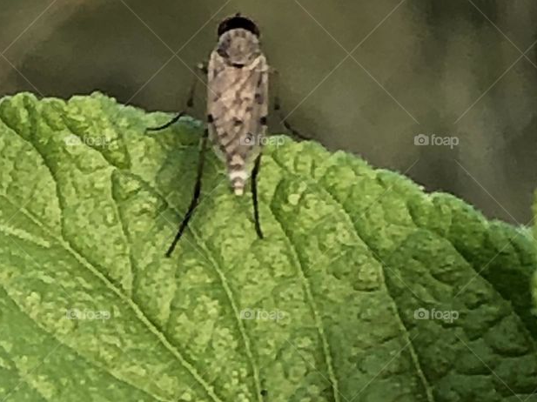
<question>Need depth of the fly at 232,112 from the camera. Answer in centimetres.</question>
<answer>6.6</answer>
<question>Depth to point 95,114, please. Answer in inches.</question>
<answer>2.2</answer>
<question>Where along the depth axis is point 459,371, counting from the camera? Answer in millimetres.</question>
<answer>52</answer>
